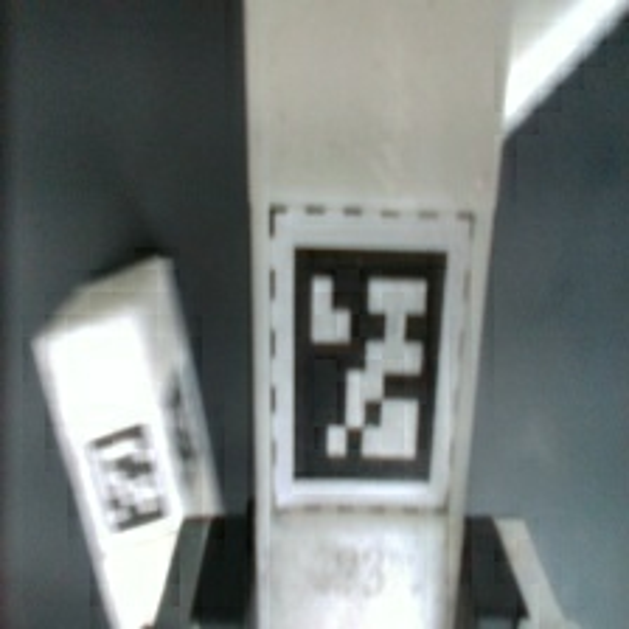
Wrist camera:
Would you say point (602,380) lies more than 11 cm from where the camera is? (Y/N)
Y
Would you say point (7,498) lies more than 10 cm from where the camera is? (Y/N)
Y
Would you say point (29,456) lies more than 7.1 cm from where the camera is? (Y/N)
Y
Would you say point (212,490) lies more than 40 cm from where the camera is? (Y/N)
N
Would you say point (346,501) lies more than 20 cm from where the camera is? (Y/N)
N
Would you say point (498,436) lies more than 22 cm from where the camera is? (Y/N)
N
